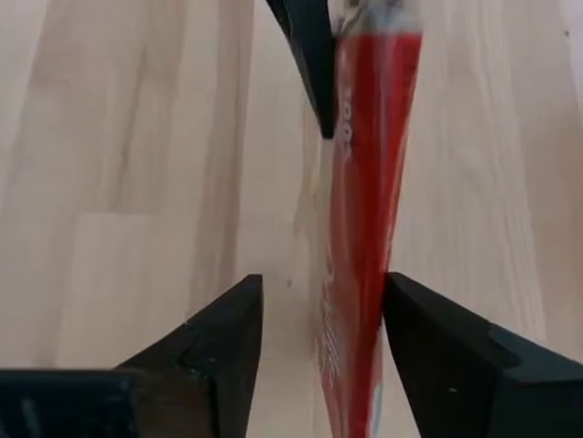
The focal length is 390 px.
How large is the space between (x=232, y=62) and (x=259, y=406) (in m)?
0.21

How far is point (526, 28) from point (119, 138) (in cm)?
29.3

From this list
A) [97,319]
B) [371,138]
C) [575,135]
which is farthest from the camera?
[575,135]

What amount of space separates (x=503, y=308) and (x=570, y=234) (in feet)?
0.22

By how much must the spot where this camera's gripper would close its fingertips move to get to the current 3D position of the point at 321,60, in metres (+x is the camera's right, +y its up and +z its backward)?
(0.001, 0.067, -0.011)

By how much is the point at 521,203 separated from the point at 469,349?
0.720 ft

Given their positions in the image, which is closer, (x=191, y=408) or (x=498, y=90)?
(x=191, y=408)

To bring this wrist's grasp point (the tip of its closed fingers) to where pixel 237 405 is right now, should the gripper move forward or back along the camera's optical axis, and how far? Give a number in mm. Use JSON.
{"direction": "back", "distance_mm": 35}

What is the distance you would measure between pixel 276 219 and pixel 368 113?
0.501 feet

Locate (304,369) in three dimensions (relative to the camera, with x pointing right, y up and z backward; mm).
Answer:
(7, -81, -212)

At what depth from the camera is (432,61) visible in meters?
0.27

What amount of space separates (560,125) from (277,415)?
0.849ft

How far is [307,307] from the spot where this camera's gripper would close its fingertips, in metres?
0.12

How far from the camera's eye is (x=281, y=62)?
262 millimetres

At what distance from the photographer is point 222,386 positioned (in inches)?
2.48

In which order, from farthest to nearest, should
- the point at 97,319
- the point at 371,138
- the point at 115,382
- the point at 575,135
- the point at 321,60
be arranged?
the point at 575,135, the point at 97,319, the point at 321,60, the point at 371,138, the point at 115,382

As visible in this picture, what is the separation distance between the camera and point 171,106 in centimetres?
24.7

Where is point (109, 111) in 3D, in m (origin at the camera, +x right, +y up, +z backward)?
(-0.113, 0.067, -0.242)

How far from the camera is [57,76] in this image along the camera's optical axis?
0.807 feet

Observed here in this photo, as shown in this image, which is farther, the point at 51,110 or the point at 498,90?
the point at 498,90

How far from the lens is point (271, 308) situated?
21.9cm

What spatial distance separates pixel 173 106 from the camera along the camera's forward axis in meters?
0.25

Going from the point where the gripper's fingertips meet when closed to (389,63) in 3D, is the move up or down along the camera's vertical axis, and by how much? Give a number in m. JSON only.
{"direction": "up", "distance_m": 0.050}

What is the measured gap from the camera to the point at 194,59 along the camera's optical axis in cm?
25.7

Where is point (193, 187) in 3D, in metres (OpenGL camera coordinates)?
(-0.058, 0.018, -0.234)

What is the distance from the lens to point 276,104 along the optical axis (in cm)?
25.3

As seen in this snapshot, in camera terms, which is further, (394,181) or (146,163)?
(146,163)
